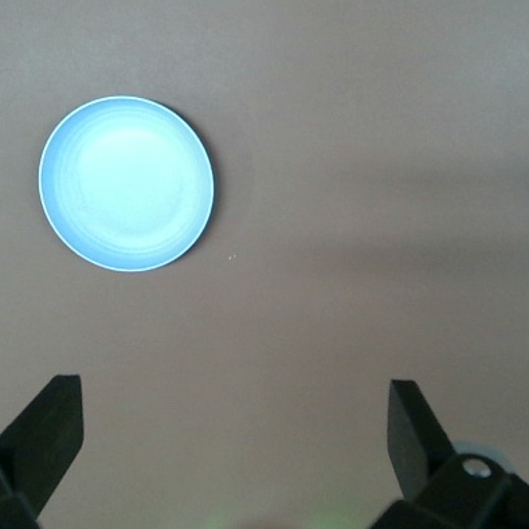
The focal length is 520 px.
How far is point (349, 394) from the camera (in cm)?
64.8
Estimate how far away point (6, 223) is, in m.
0.621
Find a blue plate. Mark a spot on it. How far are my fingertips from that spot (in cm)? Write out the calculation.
Where the fingertips would meet: pixel (236, 409), depth ≈ 16.4 cm
Blue plate: pixel (126, 184), depth ≈ 60.2 cm
Ahead = object depth - fingertip depth = 60.2 - 16.4 = 43.8 cm
Right of the fingertips ≈ -15.4 cm
Down from the fingertips ≈ -9.5 cm
Total distance = √(ahead² + right² + down²) = √(43.8² + (-15.4)² + (-9.5)²) = 47.4 cm
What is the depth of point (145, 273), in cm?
62.7
